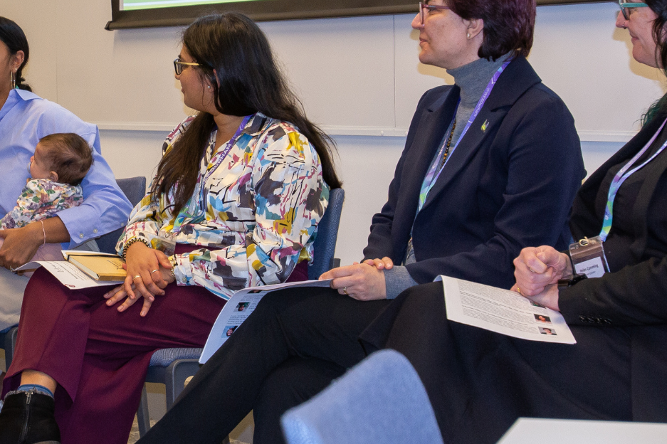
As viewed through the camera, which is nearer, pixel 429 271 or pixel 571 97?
pixel 429 271

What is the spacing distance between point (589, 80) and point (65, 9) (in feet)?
7.17

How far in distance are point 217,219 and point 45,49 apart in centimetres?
188

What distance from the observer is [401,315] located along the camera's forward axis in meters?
1.82

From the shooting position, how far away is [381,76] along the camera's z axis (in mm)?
3055

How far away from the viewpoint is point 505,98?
223 cm

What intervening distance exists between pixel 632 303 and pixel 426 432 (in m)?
0.80

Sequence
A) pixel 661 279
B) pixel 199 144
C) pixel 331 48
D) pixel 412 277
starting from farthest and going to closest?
pixel 331 48, pixel 199 144, pixel 412 277, pixel 661 279

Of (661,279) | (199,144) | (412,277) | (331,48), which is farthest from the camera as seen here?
(331,48)

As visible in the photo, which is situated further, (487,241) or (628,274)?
(487,241)

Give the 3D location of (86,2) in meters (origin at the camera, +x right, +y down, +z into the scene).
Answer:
(-1.00, -0.89, 3.72)

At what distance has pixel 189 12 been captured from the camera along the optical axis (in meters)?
3.41

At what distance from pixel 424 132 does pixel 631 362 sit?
887 mm

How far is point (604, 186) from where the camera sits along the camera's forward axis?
197cm

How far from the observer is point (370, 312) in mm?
1995

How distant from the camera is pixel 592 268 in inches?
75.5

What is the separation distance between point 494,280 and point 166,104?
1.81m

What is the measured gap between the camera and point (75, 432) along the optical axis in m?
2.20

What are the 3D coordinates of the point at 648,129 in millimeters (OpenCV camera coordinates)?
(638, -190, 1959)

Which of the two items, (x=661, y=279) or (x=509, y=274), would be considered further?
(x=509, y=274)

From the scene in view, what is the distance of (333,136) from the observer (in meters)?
3.18

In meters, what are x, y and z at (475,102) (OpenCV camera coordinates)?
(0.35, -0.30, 2.36)

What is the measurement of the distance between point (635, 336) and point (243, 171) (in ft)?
3.47
